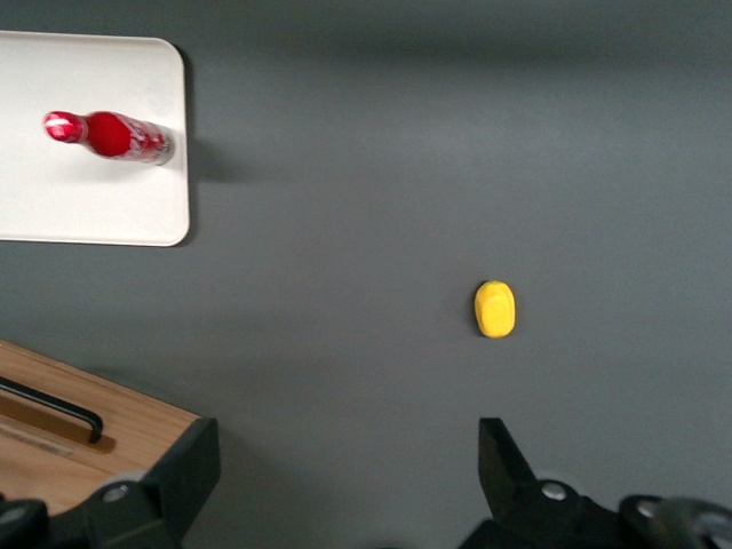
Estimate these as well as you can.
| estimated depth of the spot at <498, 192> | 599 millimeters |
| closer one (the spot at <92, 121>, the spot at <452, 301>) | The spot at <92, 121> |
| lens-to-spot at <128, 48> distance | 562 millimeters |
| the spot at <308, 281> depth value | 623 millimeters |
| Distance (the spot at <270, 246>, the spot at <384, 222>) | 162 millimeters |
